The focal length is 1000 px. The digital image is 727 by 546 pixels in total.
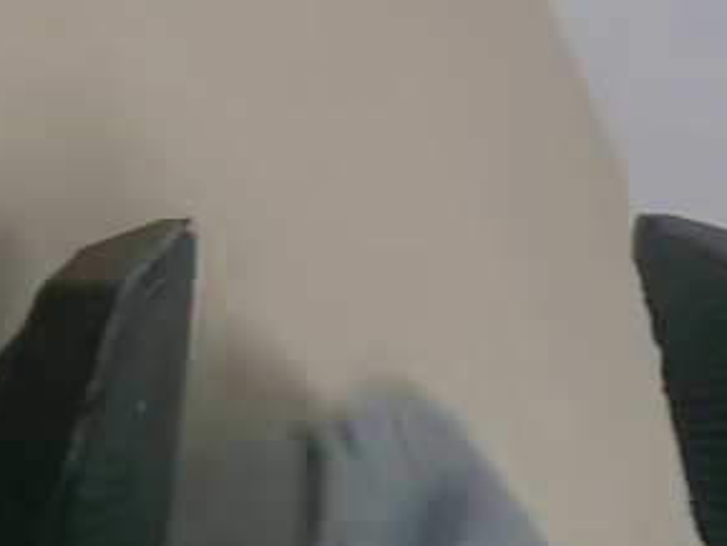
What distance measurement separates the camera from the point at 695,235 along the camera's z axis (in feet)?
0.32

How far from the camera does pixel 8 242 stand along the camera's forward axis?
0.11m

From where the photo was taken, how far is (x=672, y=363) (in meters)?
0.10

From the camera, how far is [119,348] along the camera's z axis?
7.3 centimetres

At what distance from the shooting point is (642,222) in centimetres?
10.6

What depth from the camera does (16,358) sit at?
7.0cm
